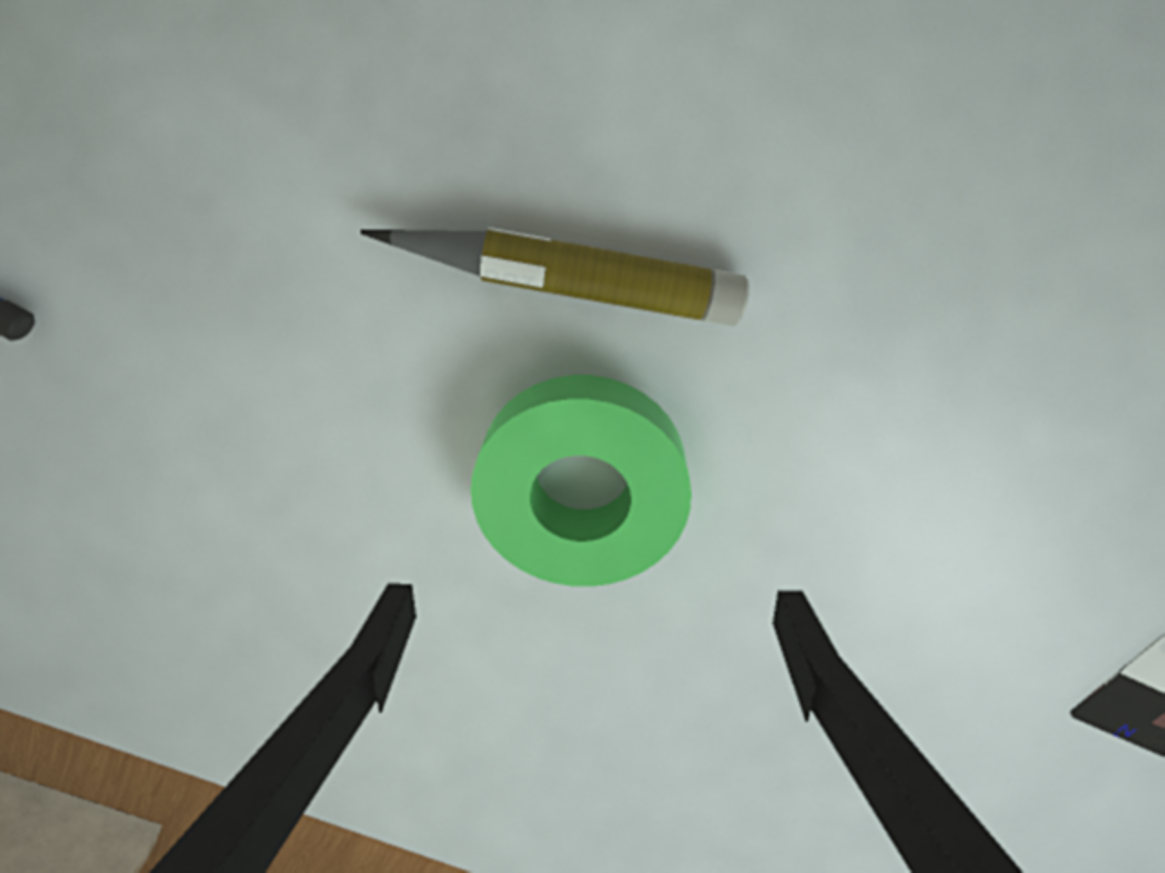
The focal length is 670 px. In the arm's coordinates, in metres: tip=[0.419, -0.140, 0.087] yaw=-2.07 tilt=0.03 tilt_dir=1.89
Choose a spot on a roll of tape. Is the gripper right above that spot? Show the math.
Roll of tape: at (570, 531)
Spot straight below the gripper: (599, 462)
Error right in the picture: about -0.009 m
Error up in the picture: about -0.019 m
Picture right, in the arm's axes = (cos(yaw), sin(yaw)) = (cos(-2.07), sin(-2.07)) = (-0.479, -0.878)
Picture up, in the arm's axes = (-sin(yaw), cos(yaw)) = (0.878, -0.479)
Move = error right * picture right + error up * picture up = -0.009 * (-0.479, -0.878) + (-0.019) * (0.878, -0.479) = (-0.012, 0.017) m
New position = tip + move = (0.419, -0.140) + (-0.012, 0.017) = (0.407, -0.123) m
Distance to move = sqrt((-0.012)^2 + 0.017^2) = 0.021 m
Lined up (within 0.02 m)? 0.021 >= 0.02, so no
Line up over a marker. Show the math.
Marker: at (581, 271)
Spot straight below the gripper: (599, 462)
Error right in the picture: about -0.005 m
Error up in the picture: about 0.068 m
Picture right, in the arm's axes = (cos(yaw), sin(yaw)) = (cos(-2.07), sin(-2.07)) = (-0.479, -0.878)
Picture up, in the arm's axes = (-sin(yaw), cos(yaw)) = (0.878, -0.479)
Move = error right * picture right + error up * picture up = -0.005 * (-0.479, -0.878) + 0.068 * (0.878, -0.479) = (0.062, -0.028) m
New position = tip + move = (0.419, -0.140) + (0.062, -0.028) = (0.481, -0.168) m
Distance to move = sqrt(0.062^2 + (-0.028)^2) = 0.068 m
Lined up before moving (within 0.02 m)? 0.068 >= 0.02, so no
